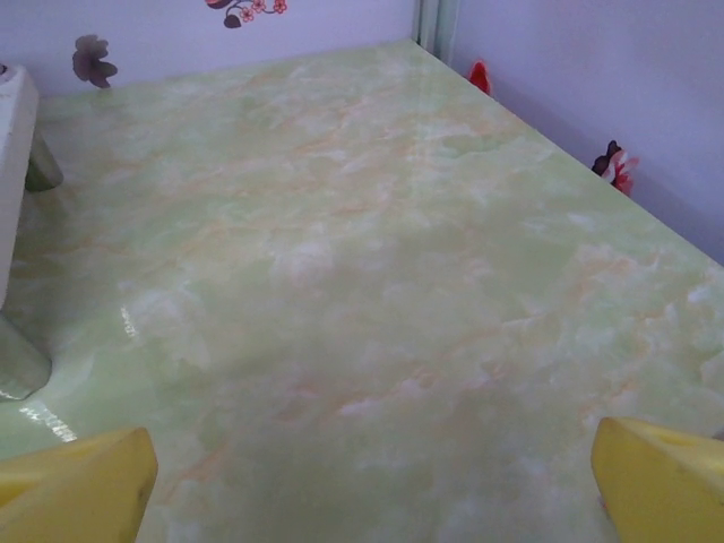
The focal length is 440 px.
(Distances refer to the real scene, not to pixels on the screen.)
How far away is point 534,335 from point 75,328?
8.32 inches

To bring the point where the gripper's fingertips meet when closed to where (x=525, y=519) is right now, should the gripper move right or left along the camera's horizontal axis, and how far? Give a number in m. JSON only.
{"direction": "right", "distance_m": 0.052}

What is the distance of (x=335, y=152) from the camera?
308 millimetres

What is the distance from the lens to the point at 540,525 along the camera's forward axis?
146mm

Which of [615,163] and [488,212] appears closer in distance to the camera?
[488,212]

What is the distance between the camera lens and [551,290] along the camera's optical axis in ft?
0.717

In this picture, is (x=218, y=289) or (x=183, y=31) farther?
(x=183, y=31)

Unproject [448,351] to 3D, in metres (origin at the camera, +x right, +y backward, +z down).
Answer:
(0.037, -0.194, 0.035)

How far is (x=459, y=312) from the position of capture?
8.23 inches

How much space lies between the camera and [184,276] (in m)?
0.225

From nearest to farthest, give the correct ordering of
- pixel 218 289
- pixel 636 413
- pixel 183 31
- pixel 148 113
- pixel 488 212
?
1. pixel 636 413
2. pixel 218 289
3. pixel 488 212
4. pixel 148 113
5. pixel 183 31

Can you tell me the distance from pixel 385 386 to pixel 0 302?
146 millimetres

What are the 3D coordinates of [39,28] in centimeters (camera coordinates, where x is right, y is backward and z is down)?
(-25.4, -34.0, -19.0)

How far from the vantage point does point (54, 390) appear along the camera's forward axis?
18.0 cm

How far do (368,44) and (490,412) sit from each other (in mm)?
402

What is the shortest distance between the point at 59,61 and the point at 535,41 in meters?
0.388

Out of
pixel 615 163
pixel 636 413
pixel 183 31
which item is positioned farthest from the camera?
pixel 183 31

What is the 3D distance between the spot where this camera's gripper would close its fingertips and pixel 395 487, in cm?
7.4

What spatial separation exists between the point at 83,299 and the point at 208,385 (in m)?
0.088

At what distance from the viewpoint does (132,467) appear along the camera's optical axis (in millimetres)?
86

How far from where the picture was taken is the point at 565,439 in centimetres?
16.6

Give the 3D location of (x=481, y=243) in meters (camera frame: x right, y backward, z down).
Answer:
(0.064, -0.242, -0.016)

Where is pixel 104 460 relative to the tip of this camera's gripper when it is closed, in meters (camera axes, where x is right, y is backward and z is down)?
(-0.048, 0.015, -0.003)

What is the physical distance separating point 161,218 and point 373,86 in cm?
22.0

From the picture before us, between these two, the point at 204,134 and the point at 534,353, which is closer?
the point at 534,353

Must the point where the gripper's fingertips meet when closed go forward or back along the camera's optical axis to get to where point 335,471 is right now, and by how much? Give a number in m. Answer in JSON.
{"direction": "forward", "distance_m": 0.066}

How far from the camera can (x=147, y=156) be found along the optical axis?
304mm
